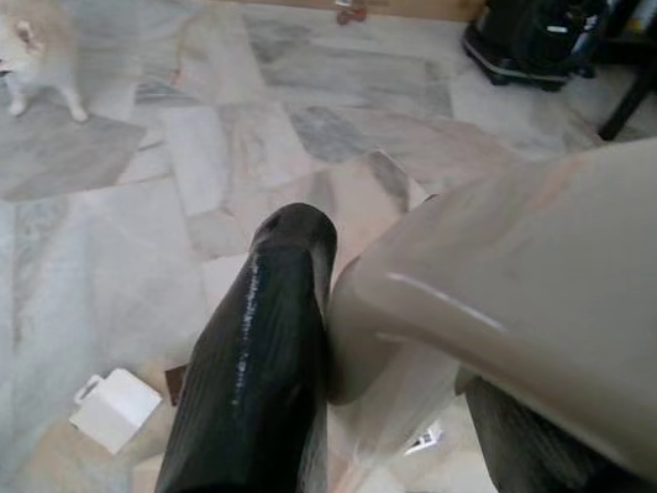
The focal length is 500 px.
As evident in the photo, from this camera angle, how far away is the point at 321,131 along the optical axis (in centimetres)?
122.0

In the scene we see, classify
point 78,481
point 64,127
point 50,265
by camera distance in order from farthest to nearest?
point 64,127
point 50,265
point 78,481

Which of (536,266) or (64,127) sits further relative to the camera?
(64,127)

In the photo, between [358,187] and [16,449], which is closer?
[16,449]

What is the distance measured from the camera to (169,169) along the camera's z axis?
106.4cm

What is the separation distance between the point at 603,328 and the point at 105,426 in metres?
0.796

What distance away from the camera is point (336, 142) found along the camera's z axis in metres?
1.206

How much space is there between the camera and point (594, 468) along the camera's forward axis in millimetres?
85

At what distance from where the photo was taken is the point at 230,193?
1051mm

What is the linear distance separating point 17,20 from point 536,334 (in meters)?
1.125

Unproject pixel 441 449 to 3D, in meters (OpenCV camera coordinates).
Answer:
(0.177, 0.317, 0.794)

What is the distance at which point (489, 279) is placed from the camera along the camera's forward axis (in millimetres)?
81

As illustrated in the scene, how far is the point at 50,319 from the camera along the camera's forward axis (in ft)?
2.707

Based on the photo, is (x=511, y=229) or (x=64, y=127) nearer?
(x=511, y=229)

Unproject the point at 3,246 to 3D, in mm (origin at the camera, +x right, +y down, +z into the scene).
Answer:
(-591, -1, 891)

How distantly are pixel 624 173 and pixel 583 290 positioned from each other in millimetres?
26

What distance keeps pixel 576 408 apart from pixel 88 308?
90.0cm

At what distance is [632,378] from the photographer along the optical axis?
6.4 centimetres

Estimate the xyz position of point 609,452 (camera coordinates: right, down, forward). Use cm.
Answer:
(3.9, 2.8, 7.0)

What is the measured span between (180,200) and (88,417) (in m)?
0.448

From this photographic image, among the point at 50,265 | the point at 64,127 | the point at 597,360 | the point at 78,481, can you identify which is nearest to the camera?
the point at 597,360

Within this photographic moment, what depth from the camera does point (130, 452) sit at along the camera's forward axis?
71.8cm

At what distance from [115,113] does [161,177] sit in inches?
9.66
